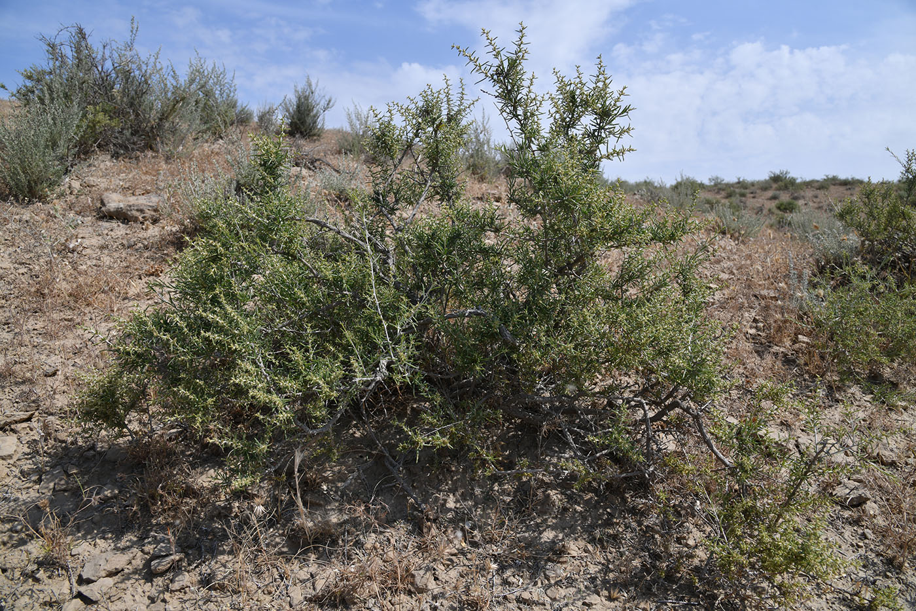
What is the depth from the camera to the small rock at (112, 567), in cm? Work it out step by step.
Edges: (81, 571), (138, 552)
Physical size across the line of sight ≈ 30.4 cm
Size in the image = √((138 − 81)² + (571 − 552)²) = 60 px
Focal length ≈ 510 px
Depth = focal length × physical size ÷ size in the image = 510 × 30.4 ÷ 60 = 258.4 cm
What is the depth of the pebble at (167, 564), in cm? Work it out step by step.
Edges: (150, 568), (184, 557)
Physical size across the line of sight ≈ 18.4 cm
Size in the image = √((184 − 150)² + (568 − 557)²) = 36 px
Depth = focal length × physical size ÷ size in the image = 510 × 18.4 ÷ 36 = 260.7 cm
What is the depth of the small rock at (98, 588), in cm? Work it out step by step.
Edges: (78, 593), (112, 580)
Physical size across the line of sight ≈ 17.8 cm
Size in the image = √((112 − 78)² + (593 − 580)²) = 36 px
Depth = focal length × physical size ÷ size in the image = 510 × 17.8 ÷ 36 = 252.2 cm
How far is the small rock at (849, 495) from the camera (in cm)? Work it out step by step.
Edges: (832, 493), (869, 493)
Physical size across the line of sight ≈ 23.2 cm
Size in the image = 869 − 832 = 37 px
Depth = focal length × physical size ÷ size in the image = 510 × 23.2 ÷ 37 = 319.8 cm
